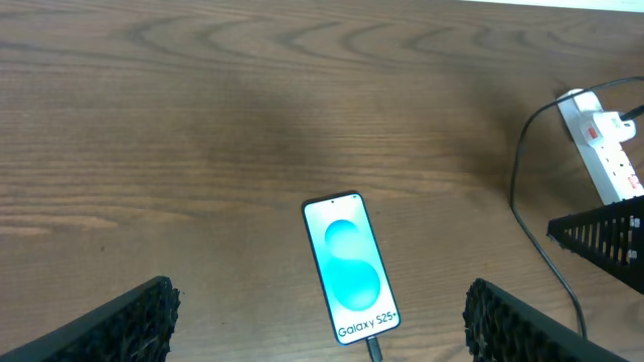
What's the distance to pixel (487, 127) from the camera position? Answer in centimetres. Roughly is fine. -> About 49 cm.
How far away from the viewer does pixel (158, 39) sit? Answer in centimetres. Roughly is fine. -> About 42 cm.
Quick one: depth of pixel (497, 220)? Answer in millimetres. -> About 440 mm.
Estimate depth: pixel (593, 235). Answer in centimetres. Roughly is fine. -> About 24 cm.
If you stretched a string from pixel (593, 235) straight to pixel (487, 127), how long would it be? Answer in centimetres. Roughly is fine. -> About 28 cm.
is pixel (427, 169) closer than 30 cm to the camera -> Nope.
